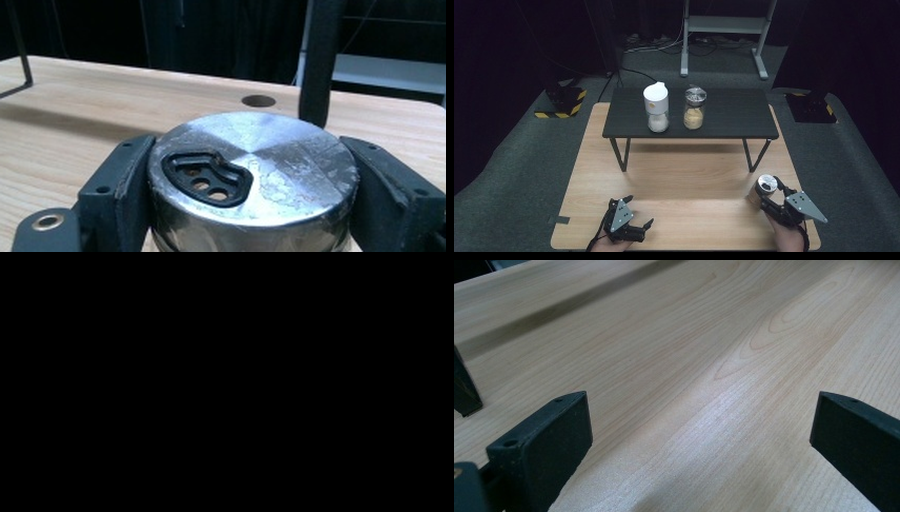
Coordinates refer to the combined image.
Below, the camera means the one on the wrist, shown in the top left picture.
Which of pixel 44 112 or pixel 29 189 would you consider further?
pixel 44 112

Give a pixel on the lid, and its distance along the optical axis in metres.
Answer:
(253,174), 0.069 metres

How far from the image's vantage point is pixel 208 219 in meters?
0.059

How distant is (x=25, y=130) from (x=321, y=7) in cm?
36.7

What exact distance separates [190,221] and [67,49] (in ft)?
5.614

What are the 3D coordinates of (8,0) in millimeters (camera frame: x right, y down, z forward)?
(-314, -184, 477)

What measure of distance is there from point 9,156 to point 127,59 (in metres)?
1.293

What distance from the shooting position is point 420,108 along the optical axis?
1.518 ft

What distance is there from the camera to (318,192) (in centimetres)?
6.6

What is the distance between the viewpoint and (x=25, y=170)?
1.008 feet

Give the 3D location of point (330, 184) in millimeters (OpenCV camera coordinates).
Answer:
(22, 12, 68)

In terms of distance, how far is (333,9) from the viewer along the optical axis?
0.515ft

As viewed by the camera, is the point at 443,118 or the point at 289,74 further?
the point at 289,74

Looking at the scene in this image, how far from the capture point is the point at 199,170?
7.3cm

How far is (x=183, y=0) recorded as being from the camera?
65.26 inches

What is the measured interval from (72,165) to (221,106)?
21.1 centimetres

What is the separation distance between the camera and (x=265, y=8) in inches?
80.63

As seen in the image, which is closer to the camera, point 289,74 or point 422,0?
point 422,0
